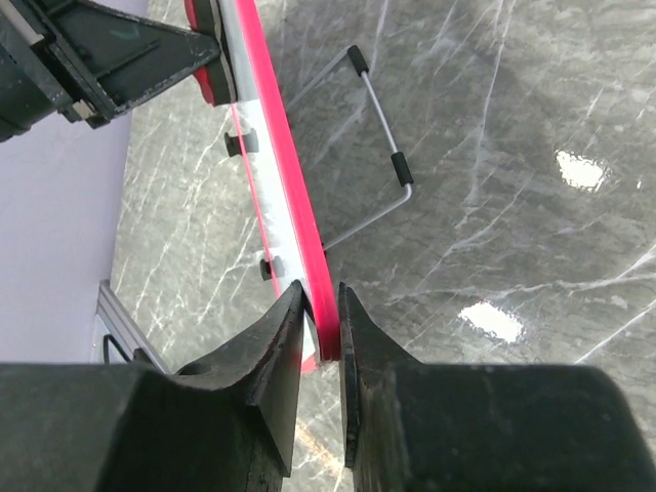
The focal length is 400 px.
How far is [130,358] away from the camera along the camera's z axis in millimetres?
689

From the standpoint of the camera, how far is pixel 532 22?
0.257 meters

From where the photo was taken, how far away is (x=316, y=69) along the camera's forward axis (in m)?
0.384

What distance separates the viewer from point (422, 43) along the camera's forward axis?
0.309 m

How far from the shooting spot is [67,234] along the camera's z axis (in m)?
0.704

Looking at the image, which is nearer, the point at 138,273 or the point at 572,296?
the point at 572,296

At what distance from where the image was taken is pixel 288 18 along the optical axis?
40.6 centimetres

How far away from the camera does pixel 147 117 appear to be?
62.9cm

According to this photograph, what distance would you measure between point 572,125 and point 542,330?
0.429 ft

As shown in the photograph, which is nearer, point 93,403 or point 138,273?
point 93,403

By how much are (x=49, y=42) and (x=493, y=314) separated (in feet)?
1.060

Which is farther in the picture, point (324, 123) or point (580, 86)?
point (324, 123)

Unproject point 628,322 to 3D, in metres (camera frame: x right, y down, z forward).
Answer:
(0.169, 0.045, 0.230)

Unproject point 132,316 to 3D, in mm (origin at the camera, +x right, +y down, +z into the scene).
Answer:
(-356, 126, 700)

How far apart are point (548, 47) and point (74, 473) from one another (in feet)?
0.999

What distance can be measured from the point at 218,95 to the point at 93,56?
0.077 metres

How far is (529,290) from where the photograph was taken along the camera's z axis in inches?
10.45
